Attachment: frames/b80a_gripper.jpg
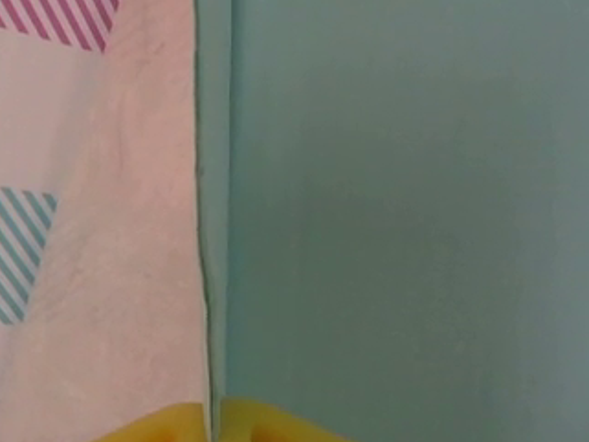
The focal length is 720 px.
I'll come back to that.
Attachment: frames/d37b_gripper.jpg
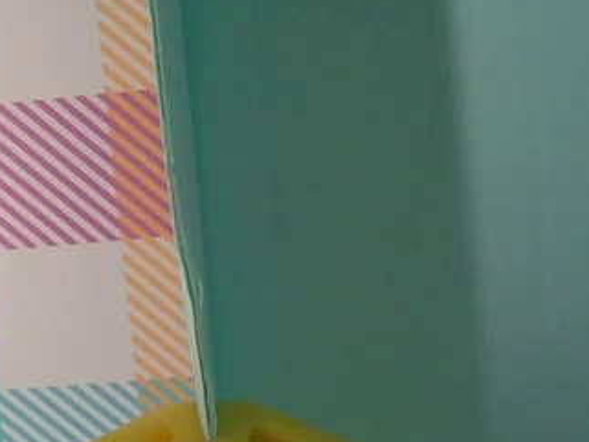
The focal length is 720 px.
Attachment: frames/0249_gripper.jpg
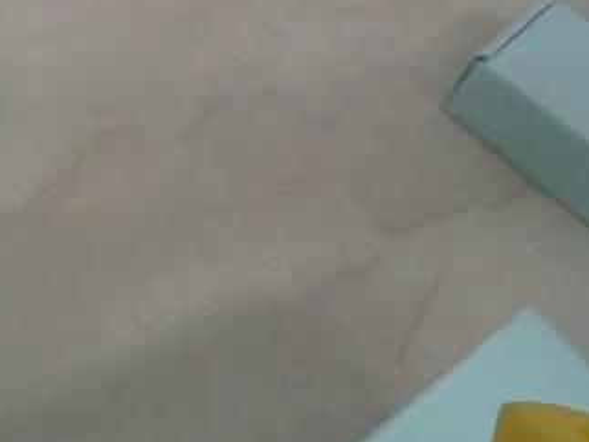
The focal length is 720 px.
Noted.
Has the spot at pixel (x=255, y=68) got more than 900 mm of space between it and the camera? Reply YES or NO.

NO

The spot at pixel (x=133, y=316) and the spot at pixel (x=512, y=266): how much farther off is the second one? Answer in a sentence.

The offset in depth of the spot at pixel (x=512, y=266) relative to the spot at pixel (x=133, y=316) is 86 mm.

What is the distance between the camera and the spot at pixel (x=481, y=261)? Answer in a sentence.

From where the picture was taken, the spot at pixel (x=481, y=261) is about 378 mm away.

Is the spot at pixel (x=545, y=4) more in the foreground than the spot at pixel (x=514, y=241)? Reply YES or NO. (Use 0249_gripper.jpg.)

NO

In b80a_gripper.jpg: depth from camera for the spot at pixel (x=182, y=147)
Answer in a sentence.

The camera's distance to the spot at pixel (x=182, y=147) comes out to 319 mm.

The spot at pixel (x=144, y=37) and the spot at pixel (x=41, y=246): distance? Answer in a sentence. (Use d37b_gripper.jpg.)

As the crow flies, the spot at pixel (x=144, y=37) to the spot at pixel (x=41, y=246) is 139 mm.

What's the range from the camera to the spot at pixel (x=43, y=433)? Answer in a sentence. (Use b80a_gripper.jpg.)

Along the camera's viewing axis, the spot at pixel (x=43, y=433) is 391 mm out.

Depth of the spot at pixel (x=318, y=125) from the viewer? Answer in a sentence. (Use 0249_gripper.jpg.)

Along the camera's viewing axis, the spot at pixel (x=318, y=125) is 393 mm out.

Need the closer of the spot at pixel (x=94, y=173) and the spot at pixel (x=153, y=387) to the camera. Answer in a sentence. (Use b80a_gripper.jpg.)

Of the two, the spot at pixel (x=94, y=173) and the spot at pixel (x=153, y=387), the one nearest the camera is the spot at pixel (x=153, y=387).

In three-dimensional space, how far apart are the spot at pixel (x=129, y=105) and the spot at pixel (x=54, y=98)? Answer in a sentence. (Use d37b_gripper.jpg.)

distance from the spot at pixel (x=129, y=105) to the spot at pixel (x=54, y=98) is roughly 45 mm

